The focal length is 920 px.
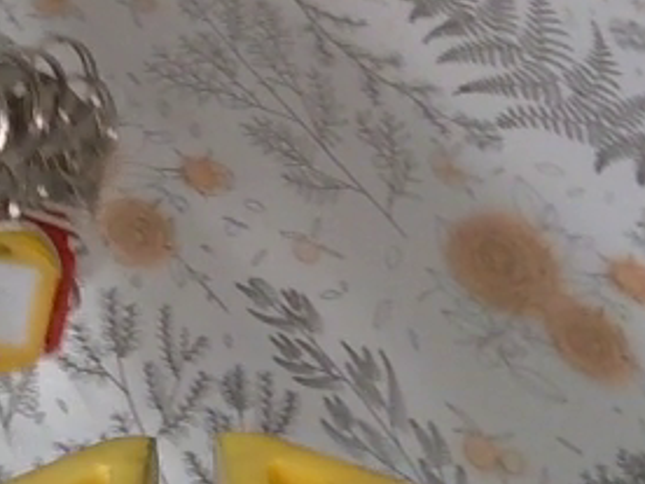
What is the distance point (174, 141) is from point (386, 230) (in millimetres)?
89

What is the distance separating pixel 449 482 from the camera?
0.317 meters

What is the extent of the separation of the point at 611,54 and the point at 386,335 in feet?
0.671

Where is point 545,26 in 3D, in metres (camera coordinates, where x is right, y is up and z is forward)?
(0.107, 0.104, 0.452)

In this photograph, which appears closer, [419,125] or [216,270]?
[216,270]

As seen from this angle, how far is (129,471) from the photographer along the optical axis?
0.266ft

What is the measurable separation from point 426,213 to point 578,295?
6.4 centimetres

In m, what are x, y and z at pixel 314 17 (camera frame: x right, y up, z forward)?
(-0.004, 0.102, 0.410)

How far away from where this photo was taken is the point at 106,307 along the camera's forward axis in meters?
0.309

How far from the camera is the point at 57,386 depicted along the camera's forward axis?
0.953 feet

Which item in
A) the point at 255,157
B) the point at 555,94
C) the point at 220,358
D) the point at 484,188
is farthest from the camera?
the point at 555,94

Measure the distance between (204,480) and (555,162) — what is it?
20.7 cm

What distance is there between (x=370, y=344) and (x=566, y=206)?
0.115m

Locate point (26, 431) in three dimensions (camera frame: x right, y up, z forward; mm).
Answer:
(-91, -59, 280)

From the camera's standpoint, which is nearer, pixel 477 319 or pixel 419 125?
pixel 477 319

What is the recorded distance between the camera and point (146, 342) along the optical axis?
30.8cm

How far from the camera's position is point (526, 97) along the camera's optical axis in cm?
42.3

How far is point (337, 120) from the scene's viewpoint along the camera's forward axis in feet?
1.254

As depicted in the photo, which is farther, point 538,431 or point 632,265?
point 632,265

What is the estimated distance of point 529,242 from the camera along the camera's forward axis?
380 millimetres

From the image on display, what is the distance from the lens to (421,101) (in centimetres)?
40.2

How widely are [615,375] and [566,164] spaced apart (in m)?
0.094

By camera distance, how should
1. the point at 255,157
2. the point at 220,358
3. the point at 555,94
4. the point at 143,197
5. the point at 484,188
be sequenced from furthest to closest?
the point at 555,94 > the point at 484,188 > the point at 255,157 > the point at 143,197 > the point at 220,358
